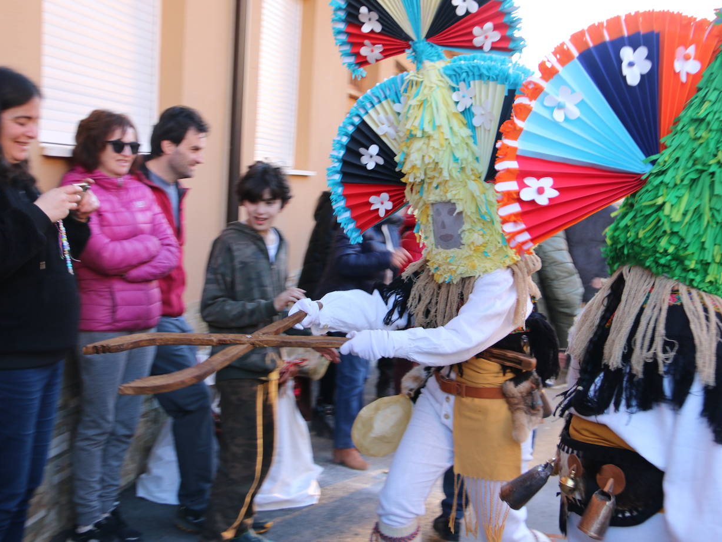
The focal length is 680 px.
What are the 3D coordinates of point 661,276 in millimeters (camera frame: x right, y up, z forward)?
(804, -15, 1836)

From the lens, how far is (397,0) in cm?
233

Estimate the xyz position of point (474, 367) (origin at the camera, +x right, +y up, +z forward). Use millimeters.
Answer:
(419, -357, 2525)

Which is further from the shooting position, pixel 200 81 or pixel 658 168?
pixel 200 81

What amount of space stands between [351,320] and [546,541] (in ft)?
3.80

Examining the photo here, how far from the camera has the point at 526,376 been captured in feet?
8.48

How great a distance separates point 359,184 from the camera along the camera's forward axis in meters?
2.55

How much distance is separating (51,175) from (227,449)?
5.03 ft

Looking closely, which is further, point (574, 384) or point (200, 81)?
point (200, 81)

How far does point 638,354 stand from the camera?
1.81 meters

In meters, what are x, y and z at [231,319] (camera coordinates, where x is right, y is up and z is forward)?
(-0.56, -0.21, 2.93)

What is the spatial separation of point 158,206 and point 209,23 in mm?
1964

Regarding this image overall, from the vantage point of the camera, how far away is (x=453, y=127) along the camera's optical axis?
2263 mm

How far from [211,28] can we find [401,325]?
3.01 metres

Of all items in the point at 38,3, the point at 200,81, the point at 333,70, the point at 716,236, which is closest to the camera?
the point at 716,236

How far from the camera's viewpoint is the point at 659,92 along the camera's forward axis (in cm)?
177

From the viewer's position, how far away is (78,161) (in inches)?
114

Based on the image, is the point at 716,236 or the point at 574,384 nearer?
the point at 716,236

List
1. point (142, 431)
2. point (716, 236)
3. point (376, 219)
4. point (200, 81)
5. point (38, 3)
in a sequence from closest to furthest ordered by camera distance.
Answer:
1. point (716, 236)
2. point (376, 219)
3. point (38, 3)
4. point (142, 431)
5. point (200, 81)

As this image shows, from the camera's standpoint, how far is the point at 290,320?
2388 mm

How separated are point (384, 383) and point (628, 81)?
12.1ft

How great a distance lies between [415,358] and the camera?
7.42ft

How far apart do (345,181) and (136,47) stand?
7.68 feet
